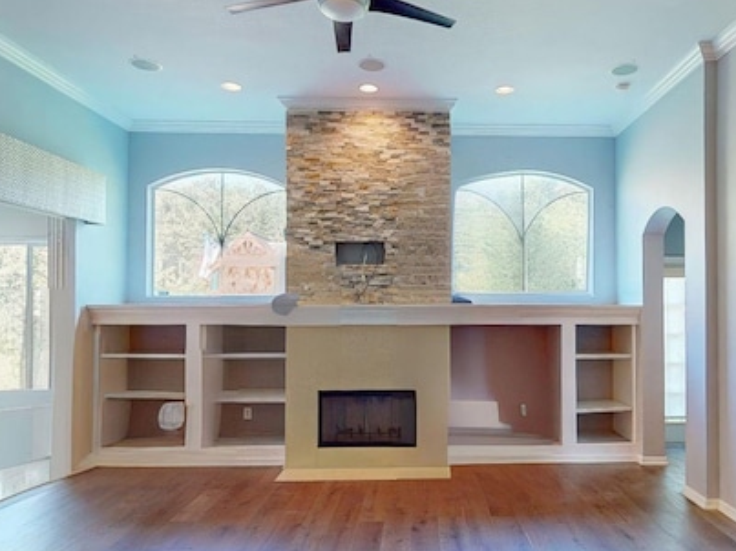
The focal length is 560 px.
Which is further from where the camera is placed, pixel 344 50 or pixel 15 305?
pixel 15 305

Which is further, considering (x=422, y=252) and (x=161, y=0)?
(x=422, y=252)

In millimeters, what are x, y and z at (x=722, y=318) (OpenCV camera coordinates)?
(2414, 293, 3685)

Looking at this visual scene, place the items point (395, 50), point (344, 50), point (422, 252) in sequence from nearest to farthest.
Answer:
point (344, 50) < point (395, 50) < point (422, 252)

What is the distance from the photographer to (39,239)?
4601 mm

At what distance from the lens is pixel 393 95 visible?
512 cm

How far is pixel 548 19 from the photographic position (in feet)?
11.7

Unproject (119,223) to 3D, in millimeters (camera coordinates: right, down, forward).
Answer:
(-2472, -514, 5760)

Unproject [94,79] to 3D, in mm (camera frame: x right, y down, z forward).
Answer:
(-2221, -1593, 4739)

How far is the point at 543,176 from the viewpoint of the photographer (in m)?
5.94

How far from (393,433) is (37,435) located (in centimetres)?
289

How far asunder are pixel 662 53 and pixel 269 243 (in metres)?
3.92

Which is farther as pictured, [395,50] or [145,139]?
[145,139]

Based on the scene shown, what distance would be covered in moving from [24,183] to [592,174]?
16.8 feet

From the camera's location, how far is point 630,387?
502 centimetres

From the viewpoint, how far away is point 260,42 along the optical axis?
4.05 metres

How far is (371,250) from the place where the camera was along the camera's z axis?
5362mm

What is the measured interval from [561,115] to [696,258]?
7.12ft

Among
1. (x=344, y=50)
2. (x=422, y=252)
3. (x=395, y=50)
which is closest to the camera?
(x=344, y=50)

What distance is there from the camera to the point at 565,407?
4969 mm

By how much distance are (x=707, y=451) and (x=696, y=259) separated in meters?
1.34

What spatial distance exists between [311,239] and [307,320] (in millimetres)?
831

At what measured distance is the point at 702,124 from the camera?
3.87 metres
